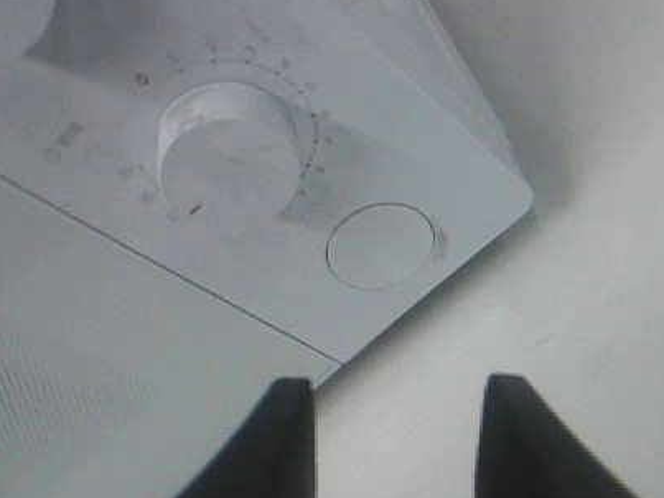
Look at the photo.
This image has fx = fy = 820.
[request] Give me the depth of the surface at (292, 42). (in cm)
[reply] ~21.2 centimetres
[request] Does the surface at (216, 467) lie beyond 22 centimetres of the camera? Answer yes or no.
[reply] no
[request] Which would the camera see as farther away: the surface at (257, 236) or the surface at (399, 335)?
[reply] the surface at (399, 335)
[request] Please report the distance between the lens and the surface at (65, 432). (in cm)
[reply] ~29.2 centimetres
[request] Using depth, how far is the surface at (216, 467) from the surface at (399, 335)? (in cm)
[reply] ~21.8 centimetres
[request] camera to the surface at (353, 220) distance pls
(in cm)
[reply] ~25.3 centimetres
